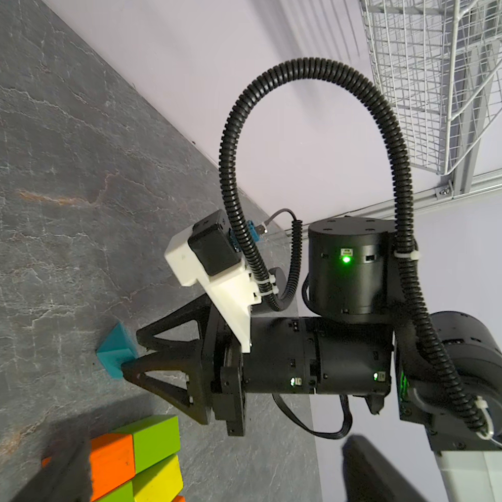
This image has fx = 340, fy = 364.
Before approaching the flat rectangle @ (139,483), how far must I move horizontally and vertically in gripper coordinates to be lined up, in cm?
5.5 centimetres to the left, 18.1 centimetres down
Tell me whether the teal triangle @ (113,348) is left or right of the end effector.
left
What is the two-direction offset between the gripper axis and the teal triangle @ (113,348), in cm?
8.3 centimetres to the left, 10.8 centimetres down
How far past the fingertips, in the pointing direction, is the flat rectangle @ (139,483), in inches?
4.2 inches
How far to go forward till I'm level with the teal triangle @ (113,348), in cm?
17.0 centimetres
